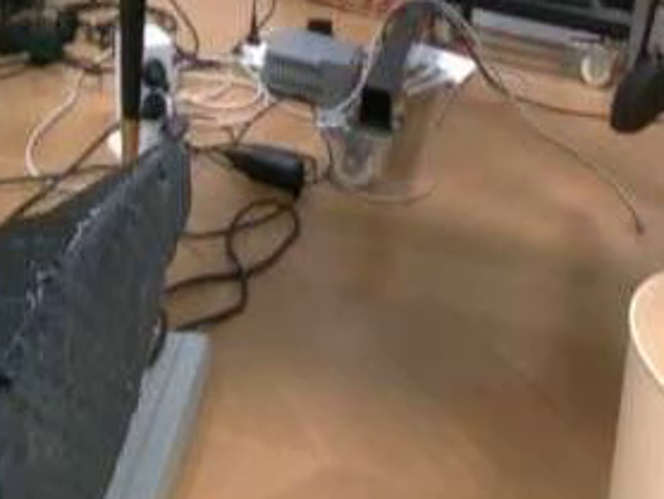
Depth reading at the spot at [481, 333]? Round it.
1.03 meters

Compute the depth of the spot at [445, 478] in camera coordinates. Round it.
0.83 meters

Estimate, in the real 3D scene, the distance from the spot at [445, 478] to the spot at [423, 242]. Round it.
0.42 meters

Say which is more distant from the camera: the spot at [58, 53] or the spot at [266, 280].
the spot at [58, 53]

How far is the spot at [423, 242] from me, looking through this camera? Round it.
1.20 meters

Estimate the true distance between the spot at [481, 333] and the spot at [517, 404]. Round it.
0.12 meters

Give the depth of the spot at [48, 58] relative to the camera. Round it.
1.60 meters

